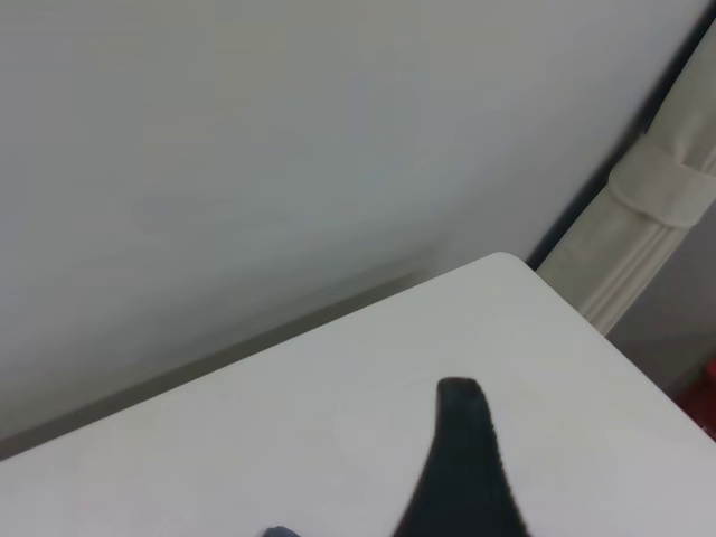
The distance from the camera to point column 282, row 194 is 60.3 cm.
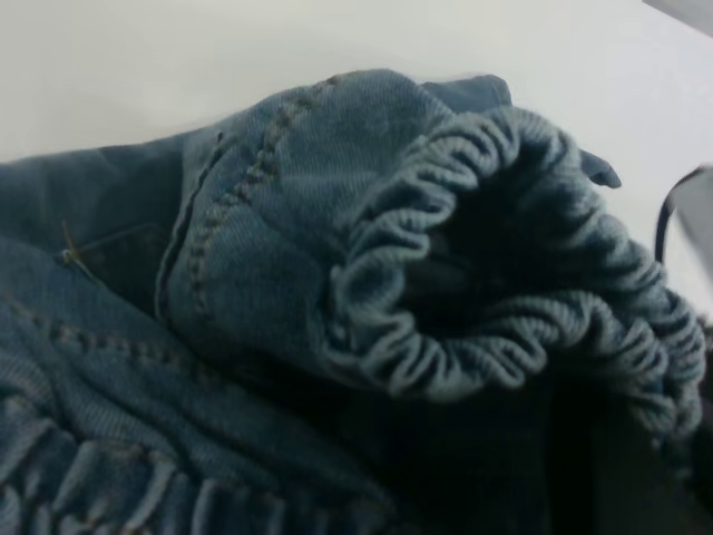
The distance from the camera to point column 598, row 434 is 10.5 cm.
